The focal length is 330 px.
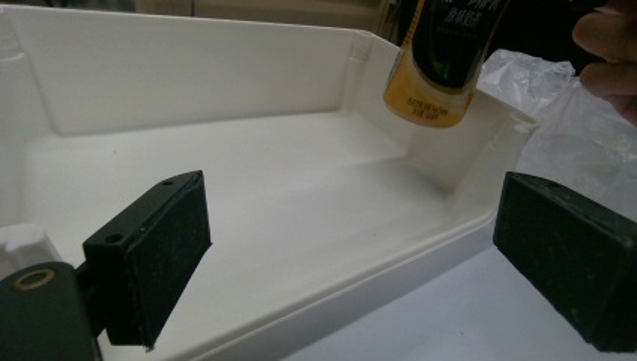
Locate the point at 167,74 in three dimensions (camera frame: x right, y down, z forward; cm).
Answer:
(-11.4, -8.0, 24.4)

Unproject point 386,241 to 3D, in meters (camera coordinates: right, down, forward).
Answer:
(0.044, 0.039, 0.213)

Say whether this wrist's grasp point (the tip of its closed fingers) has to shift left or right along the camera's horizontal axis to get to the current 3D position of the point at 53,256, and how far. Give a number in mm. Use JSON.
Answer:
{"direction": "left", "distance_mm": 69}

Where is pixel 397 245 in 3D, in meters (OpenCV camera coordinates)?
(0.051, 0.042, 0.212)

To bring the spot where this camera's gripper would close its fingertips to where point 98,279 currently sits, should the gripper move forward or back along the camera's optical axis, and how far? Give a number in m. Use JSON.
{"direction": "back", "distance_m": 0.051}

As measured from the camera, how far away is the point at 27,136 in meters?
0.21

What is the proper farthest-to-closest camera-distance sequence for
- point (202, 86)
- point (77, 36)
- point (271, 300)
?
point (202, 86) > point (77, 36) > point (271, 300)

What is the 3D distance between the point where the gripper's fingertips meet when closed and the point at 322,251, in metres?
0.09

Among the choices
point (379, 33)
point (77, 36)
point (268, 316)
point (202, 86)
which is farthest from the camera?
point (379, 33)

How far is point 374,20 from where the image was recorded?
184.0 cm

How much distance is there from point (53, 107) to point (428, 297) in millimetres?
270

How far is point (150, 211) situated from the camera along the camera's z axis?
0.07 metres

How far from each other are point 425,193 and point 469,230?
0.07m

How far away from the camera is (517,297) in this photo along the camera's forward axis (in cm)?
19.7

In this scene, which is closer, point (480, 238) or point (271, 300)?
point (271, 300)

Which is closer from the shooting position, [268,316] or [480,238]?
[268,316]

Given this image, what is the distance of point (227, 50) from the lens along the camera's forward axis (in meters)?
0.26

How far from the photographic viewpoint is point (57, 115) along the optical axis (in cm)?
22.1

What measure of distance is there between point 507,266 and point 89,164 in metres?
0.28

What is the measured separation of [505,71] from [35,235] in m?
0.38

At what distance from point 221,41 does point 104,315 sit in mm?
233

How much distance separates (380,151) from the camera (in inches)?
11.72

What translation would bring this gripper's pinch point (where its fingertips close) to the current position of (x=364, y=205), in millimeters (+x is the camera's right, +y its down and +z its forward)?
(23, 10, 123)

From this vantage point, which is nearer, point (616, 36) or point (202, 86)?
point (616, 36)

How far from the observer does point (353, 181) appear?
0.840 feet

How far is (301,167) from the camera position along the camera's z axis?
258 mm
